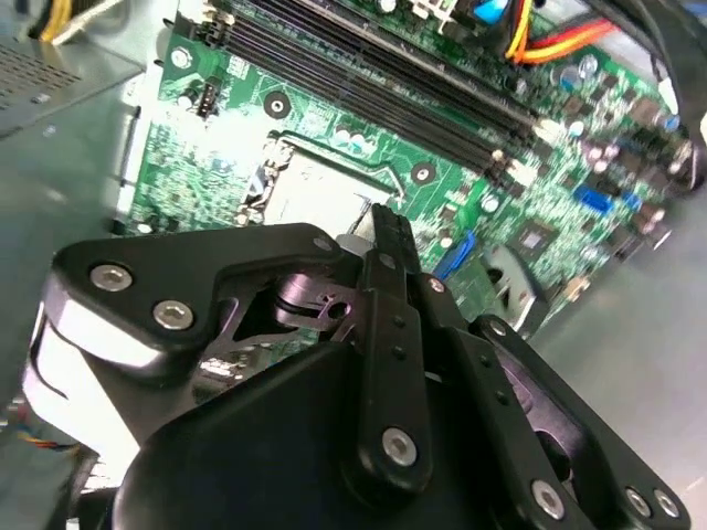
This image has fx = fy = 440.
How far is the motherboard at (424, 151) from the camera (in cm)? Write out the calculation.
Physical span ≈ 24.4 cm
Edge pixels: (161, 83), (665, 214)
Apparent span = √((665 − 161)² + (214 − 83)²) = 521 px
Distance = focal length × physical span ÷ apparent span = 440 × 24.4 ÷ 521 = 20.6 cm
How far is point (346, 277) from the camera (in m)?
0.12
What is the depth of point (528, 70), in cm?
16.6
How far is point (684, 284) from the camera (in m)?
0.23
